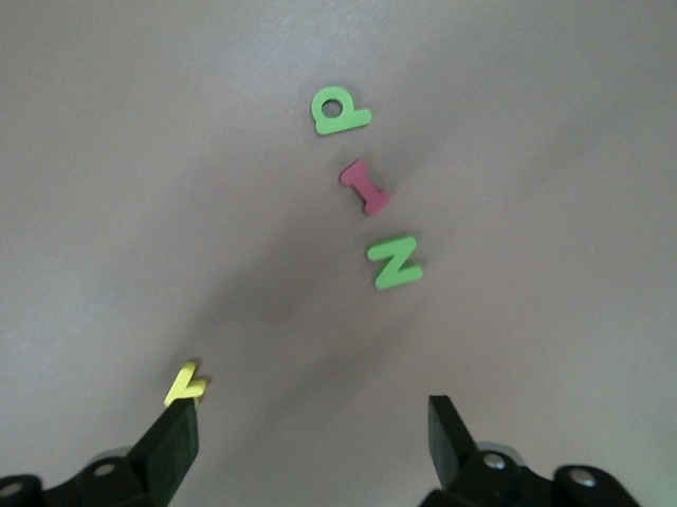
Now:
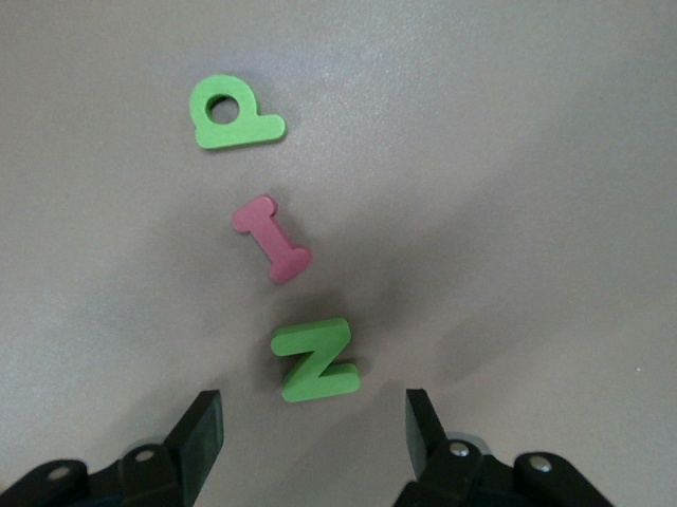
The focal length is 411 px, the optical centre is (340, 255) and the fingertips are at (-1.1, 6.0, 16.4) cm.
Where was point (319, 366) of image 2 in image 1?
[397, 265]
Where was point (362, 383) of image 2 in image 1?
[424, 273]
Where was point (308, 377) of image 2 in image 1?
[390, 272]
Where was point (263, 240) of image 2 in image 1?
[359, 188]
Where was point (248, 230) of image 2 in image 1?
[349, 183]
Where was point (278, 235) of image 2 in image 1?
[369, 184]
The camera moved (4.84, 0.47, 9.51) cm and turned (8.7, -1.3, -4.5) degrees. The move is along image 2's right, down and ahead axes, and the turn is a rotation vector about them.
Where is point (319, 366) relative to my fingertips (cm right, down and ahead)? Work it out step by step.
In image 1: (397, 265)
Lens distortion: small
Corrected for the turn = (397, 265) rotated by (-8.7, 1.3, 4.5) degrees = (404, 333)
Disparity in x = 404 − 319 = 85 px
Pixels from centre = 404 − 340 = 64 px
Depth = (focal length × move right − pixels from centre × move ahead) ÷ disparity = (411 × 4.84 − 64 × 9.51) ÷ 85 = (1989.24 − 608.64) ÷ 85 = 1380.6 ÷ 85 = 16.2 cm
Right of the camera = (x − centre x) × depth ÷ focal length = (319 − 340) × 16.2 ÷ 411 = -0.8 cm
Down from the camera = (y − centre y) × depth ÷ focal length = (366 − 255) × 16.2 ÷ 411 = 4.4 cm
From the fingertips = (right, down, depth) − fingertips = (-0.8, 4.4, 16.2) − (-1.1, 6.0, 16.4) = (0.3, -1.6, -0.2) cm
Between the fingers? maybe
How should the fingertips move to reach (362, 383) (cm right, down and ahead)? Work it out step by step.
In image 1: (424, 273)
Lens distortion: small
Corrected for the turn = (424, 273) rotated by (-8.7, 1.3, 4.5) degrees = (431, 344)
Disparity in x = 431 − 362 = 69 px
Pixels from centre = 431 − 340 = 91 px
Depth = (focal length × move right − pixels from centre × move ahead) ÷ disparity = (411 × 4.84 − 91 × 9.51) ÷ 69 = (1989.24 − 865.41) ÷ 69 = 1123.83 ÷ 69 = 16.3 cm
Right of the camera = (x − centre x) × depth ÷ focal length = (362 − 340) × 16.3 ÷ 411 = 0.9 cm
Down from the camera = (y − centre y) × depth ÷ focal length = (383 − 255) × 16.3 ÷ 411 = 5.1 cm
From the fingertips = (right, down, depth) − fingertips = (0.9, 5.1, 16.3) − (-1.1, 6.0, 16.4) = (2.0, -0.9, -0.1) cm
Between the fingers? yes
